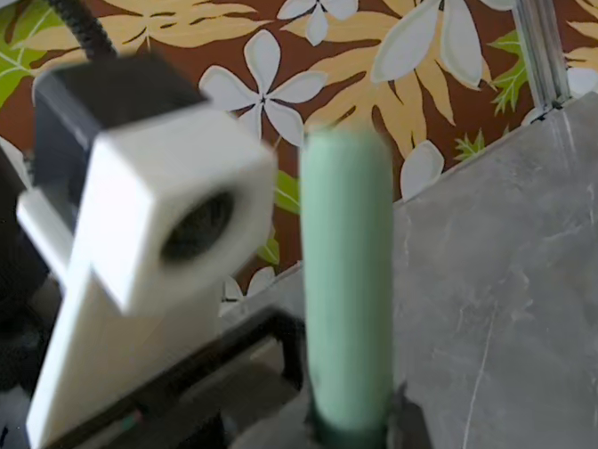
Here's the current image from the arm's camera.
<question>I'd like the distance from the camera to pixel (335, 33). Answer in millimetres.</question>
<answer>That's 693 mm.</answer>
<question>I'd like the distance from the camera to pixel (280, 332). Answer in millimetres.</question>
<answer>That's 192 mm.</answer>
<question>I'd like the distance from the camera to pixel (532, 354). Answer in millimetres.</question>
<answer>That's 524 mm.</answer>
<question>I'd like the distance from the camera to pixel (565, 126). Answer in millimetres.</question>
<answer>That's 720 mm.</answer>
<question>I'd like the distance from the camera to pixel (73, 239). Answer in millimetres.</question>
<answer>That's 133 mm.</answer>
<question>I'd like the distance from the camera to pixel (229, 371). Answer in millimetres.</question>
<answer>That's 177 mm.</answer>
